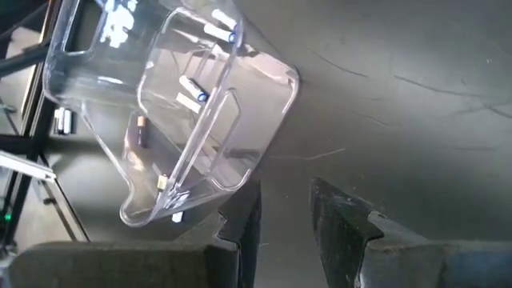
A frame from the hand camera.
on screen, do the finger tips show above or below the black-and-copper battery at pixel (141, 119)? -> below
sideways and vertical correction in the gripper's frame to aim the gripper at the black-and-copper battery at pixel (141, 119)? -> 17.2 centimeters to the left and 3.3 centimeters down
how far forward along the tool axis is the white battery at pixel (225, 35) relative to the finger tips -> 21.3 centimeters
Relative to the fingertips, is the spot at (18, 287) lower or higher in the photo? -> lower
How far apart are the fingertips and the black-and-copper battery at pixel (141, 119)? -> 30.4 centimeters
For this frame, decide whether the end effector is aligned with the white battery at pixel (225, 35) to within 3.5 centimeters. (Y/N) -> N
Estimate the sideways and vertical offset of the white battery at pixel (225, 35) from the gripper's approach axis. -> 4.8 centimeters to the left and 7.0 centimeters up
